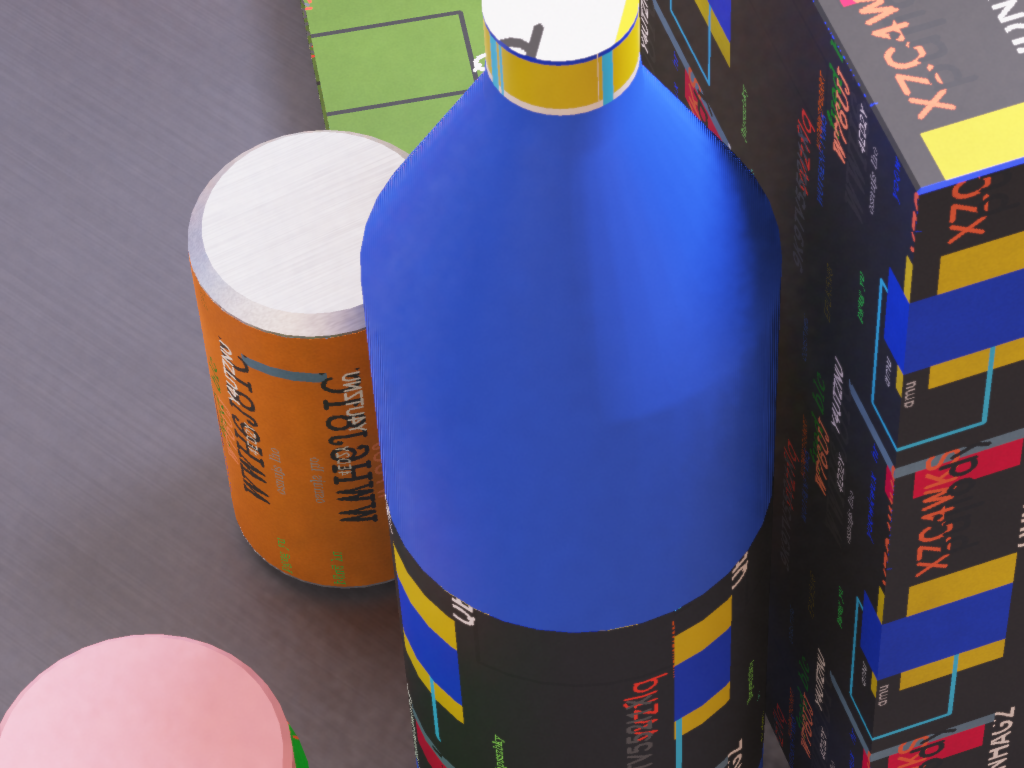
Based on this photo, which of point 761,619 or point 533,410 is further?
point 761,619

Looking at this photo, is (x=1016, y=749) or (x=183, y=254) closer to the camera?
(x=1016, y=749)

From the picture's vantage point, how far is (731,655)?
2.717 ft

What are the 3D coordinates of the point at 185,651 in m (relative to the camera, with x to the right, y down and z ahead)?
(-0.076, 0.063, 0.845)

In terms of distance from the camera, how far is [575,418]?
727mm

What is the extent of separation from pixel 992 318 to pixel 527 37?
0.115 m

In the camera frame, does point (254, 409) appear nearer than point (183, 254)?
Yes

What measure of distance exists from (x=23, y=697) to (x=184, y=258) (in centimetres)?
24.0

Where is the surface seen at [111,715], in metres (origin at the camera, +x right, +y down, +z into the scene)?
(-0.093, 0.077, 0.836)

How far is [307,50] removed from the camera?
1.099 m

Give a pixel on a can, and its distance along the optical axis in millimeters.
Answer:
(296, 350), 892 millimeters

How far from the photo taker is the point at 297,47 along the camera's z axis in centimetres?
109.9

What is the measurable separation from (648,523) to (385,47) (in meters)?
0.340

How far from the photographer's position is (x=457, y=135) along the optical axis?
719 millimetres

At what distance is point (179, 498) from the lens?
100.3 centimetres

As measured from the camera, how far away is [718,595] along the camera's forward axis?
0.801m

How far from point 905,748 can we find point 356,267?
0.179m

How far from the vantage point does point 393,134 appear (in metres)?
1.048
